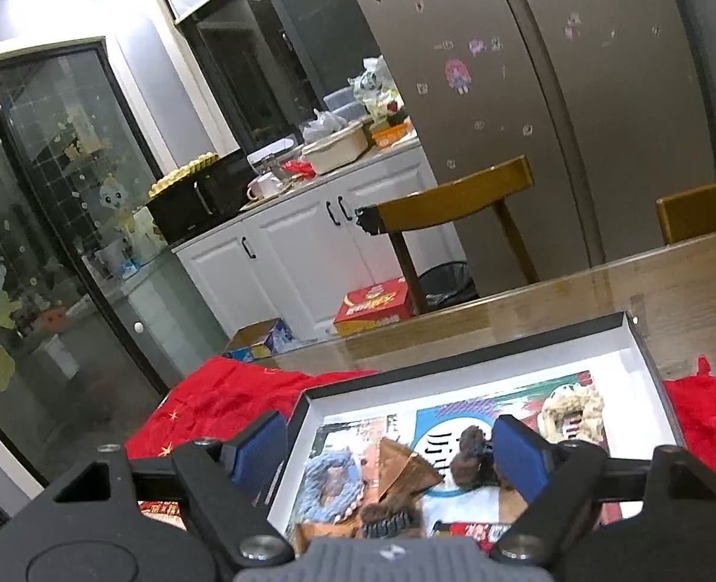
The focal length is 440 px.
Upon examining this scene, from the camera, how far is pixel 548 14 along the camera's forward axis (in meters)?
0.992

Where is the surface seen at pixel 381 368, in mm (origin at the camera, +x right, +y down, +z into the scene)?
(28, 91, 519)

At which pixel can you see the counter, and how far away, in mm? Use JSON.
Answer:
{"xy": [697, 285], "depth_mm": 371}

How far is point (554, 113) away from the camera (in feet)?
3.720

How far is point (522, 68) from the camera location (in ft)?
3.589

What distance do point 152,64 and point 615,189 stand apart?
7.620ft

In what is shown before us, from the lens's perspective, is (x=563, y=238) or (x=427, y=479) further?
(x=563, y=238)

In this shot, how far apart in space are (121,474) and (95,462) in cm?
1.0

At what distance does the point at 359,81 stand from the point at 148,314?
59.72 inches

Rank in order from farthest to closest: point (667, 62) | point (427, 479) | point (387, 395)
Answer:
point (667, 62), point (387, 395), point (427, 479)

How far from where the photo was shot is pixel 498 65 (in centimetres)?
110.6

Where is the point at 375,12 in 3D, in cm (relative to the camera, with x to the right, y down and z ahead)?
(3.6, -80.3, 110.4)

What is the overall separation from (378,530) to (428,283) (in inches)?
60.17

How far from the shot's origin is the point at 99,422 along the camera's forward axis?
1628 millimetres

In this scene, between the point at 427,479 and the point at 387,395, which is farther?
the point at 387,395

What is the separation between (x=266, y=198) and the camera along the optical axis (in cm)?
193.4

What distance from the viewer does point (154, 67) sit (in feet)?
6.759

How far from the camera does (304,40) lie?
6.376ft
